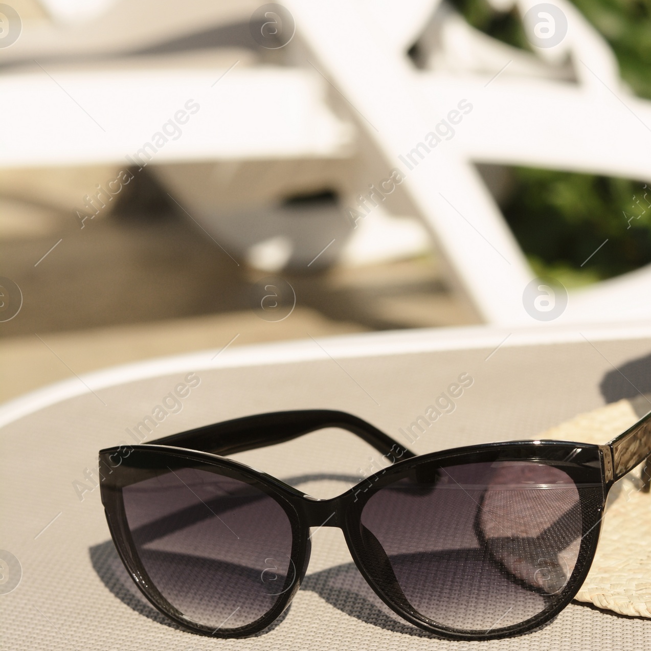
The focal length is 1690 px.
Looking through the camera, the sunglass lens near (474,542) is about 476mm away.
Going straight from the sunglass lens near (474,542) to the black sunglasses near (389,525) covers 25mm.
Looking through the camera, the black sunglasses is about 474mm away.
The real-world distance between the sunglass temple arm near (634,449) and the surface at (297,511) is approximately 99mm.
